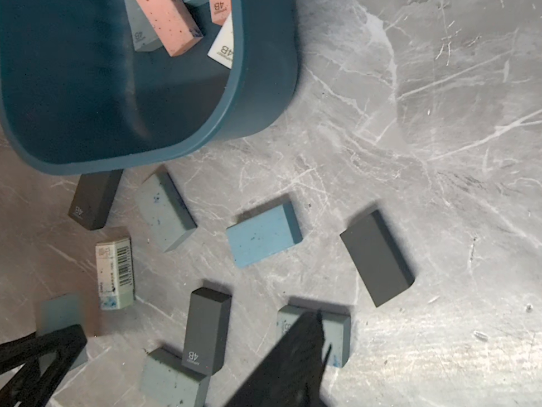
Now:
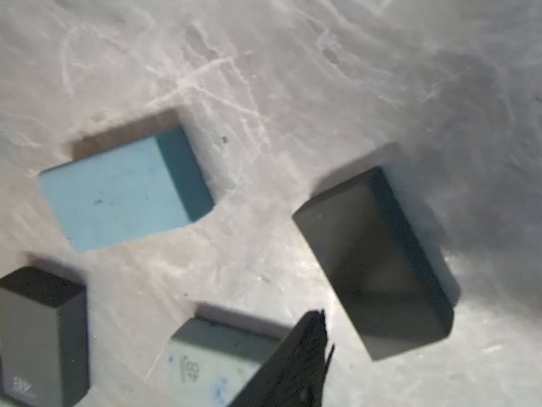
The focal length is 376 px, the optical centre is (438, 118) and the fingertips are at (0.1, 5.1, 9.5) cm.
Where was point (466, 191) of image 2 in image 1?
[415, 217]
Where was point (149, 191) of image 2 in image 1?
[277, 230]
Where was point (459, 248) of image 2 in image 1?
[414, 246]
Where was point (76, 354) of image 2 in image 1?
[221, 337]
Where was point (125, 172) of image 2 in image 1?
[266, 222]
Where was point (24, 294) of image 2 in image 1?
[205, 296]
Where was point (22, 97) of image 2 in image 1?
[218, 195]
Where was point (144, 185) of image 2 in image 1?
[274, 227]
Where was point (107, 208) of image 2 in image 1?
[256, 241]
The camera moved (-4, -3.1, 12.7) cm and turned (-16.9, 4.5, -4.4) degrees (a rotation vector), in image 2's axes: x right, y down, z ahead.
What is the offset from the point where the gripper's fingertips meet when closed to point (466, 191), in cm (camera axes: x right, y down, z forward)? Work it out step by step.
Same point in image 1: (415, 217)
Lens distortion: small, but non-square pixels can throw off triangulation
Depth by eye ≈ 9.7 cm
Right of the camera = (x − centre x) × depth ÷ focal length = (466 − 438) × 9.7 ÷ 376 = 0.7 cm
Down from the camera = (y − centre y) × depth ÷ focal length = (191 − 118) × 9.7 ÷ 376 = 1.9 cm
From the fingertips = (right, down, depth) − fingertips = (0.7, 1.9, 9.7) − (0.1, 5.1, 9.5) = (0.6, -3.2, 0.2) cm
Between the fingers? no
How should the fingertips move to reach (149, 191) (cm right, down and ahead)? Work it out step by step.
Same point in image 1: (277, 230)
Lens distortion: small
Corrected for the turn = (277, 230) rotated by (16.9, -4.5, 4.4) degrees = (244, 104)
Shift in x = 244 − 149 = 95 px
Pixels from centre = 244 − 438 = -194 px
Depth = (focal length × move right − pixels from centre × move ahead) ÷ shift = (376 × (-4) − (-194) × 12.7) ÷ 95 = (-1504 − (-2463.8)) ÷ 95 = 959.8 ÷ 95 = 10.1 cm
Right of the camera = (x − centre x) × depth ÷ focal length = (149 − 438) × 10.1 ÷ 376 = -7.8 cm
Down from the camera = (y − centre y) × depth ÷ focal length = (191 − 118) × 10.1 ÷ 376 = 2.0 cm
From the fingertips = (right, down, depth) − fingertips = (-7.8, 2.0, 10.1) − (0.1, 5.1, 9.5) = (-7.9, -3.1, 0.6) cm
Between the fingers? no
